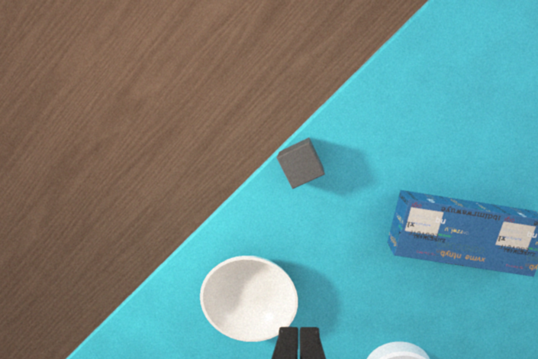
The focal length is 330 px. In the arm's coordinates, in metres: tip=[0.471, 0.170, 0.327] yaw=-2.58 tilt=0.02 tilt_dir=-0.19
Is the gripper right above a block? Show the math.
Block: pixel (301, 163)
Going straight down, the gripper lands at: (303, 189)
Gap right in the image ≈ -0.003 m
Gap up in the image ≈ 0.038 m
Image right, in the arm's axes = (cos(yaw), sin(yaw)) = (cos(-2.58), sin(-2.58)) = (-0.846, -0.533)
Image up, in the arm's axes = (-sin(yaw), cos(yaw)) = (0.533, -0.846)
Move = gap right × image right + gap up × image up = -0.003 × (-0.846, -0.533) + 0.038 × (0.533, -0.846) = (0.023, -0.031) m
New position = tip + move = (0.471, 0.170) + (0.023, -0.031) = (0.494, 0.139) m
Length of the move = √(0.023² + (-0.031)²) = 0.039 m
Lined up (within 0.02 m)? 0.039 ≥ 0.02, so no
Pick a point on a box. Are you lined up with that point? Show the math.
Box: pixel (468, 233)
Going straight down, the gripper lands at: (303, 189)
Gap right in the image ≈ 0.178 m
Gap up in the image ≈ -0.035 m
Image right, in the arm's axes = (cos(yaw), sin(yaw)) = (cos(-2.58), sin(-2.58)) = (-0.846, -0.533)
Image up, in the arm's axes = (-sin(yaw), cos(yaw)) = (0.533, -0.846)
Move = gap right × image right + gap up × image up = 0.178 × (-0.846, -0.533) + (-0.035) × (0.533, -0.846) = (-0.169, -0.065) m
New position = tip + move = (0.471, 0.170) + (-0.169, -0.065) = (0.302, 0.105) m
Length of the move = √((-0.169)² + (-0.065)²) = 0.181 m
Lined up (within 0.02 m)? 0.181 ≥ 0.02, so no
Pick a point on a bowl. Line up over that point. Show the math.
Bowl: pixel (249, 298)
Going straight down, the gripper lands at: (303, 189)
Gap right in the image ≈ -0.066 m
Gap up in the image ≈ -0.144 m
Image right, in the arm's axes = (cos(yaw), sin(yaw)) = (cos(-2.58), sin(-2.58)) = (-0.846, -0.533)
Image up, in the arm's axes = (-sin(yaw), cos(yaw)) = (0.533, -0.846)
Move = gap right × image right + gap up × image up = -0.066 × (-0.846, -0.533) + (-0.144) × (0.533, -0.846) = (-0.021, 0.157) m
New position = tip + move = (0.471, 0.170) + (-0.021, 0.157) = (0.450, 0.327) m
Length of the move = √((-0.021)² + 0.157²) = 0.158 m
Already lined up (within 0.02 m)? 0.158 ≥ 0.02, so no
